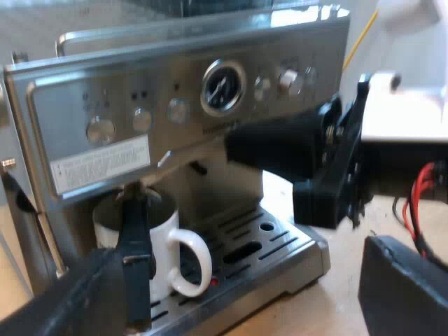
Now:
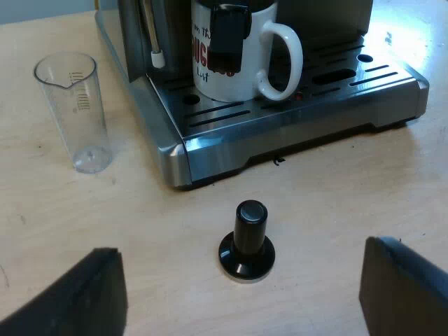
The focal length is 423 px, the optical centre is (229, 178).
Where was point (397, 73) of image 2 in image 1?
[298, 237]
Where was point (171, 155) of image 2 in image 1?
out of view
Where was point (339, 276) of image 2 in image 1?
out of view
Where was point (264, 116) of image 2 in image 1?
[183, 314]
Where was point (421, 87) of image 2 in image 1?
[321, 247]
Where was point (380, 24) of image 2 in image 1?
[273, 178]
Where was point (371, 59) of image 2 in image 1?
[272, 227]
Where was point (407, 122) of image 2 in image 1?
[317, 280]
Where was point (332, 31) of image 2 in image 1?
[232, 204]
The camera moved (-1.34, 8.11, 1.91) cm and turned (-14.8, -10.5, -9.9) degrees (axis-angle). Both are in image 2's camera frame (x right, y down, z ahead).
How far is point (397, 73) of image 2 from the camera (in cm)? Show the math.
Same point in image 1: (298, 237)
Lens distortion: small
Without the rotation = (298, 237) rotated by (14.8, 10.5, 9.9) degrees = (378, 146)
Shift in y = 146 − 73 = 73 px
Pixels from centre = 146 − 178 = -32 px
Depth = (focal length × move down − pixels from centre × move ahead) / shift = (423 × 8.11 − (-32) × 1.91) / 73 = (3430.53 − (-61.12)) / 73 = 3491.65 / 73 = 47.8 cm
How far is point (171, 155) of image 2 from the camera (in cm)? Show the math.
Same point in image 1: out of view, so can't triangulate
Estimated depth ≈ 39.0 cm
